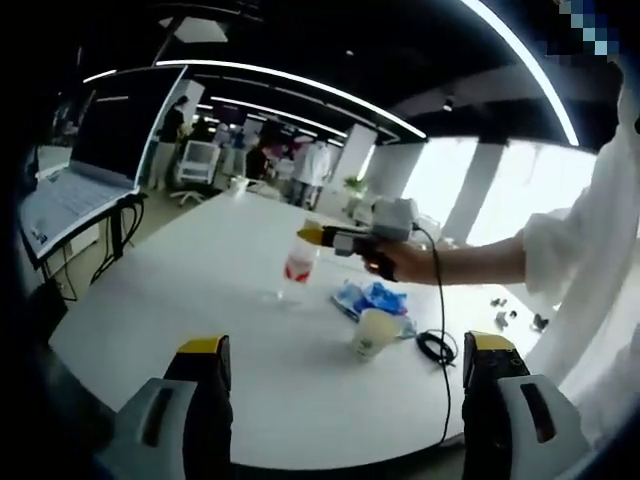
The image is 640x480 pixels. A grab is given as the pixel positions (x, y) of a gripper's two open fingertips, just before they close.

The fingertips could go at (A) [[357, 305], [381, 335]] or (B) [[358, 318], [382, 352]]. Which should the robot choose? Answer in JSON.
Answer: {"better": "B", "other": "finger_hits_object"}

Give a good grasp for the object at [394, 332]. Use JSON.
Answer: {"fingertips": [[353, 319], [395, 346]]}

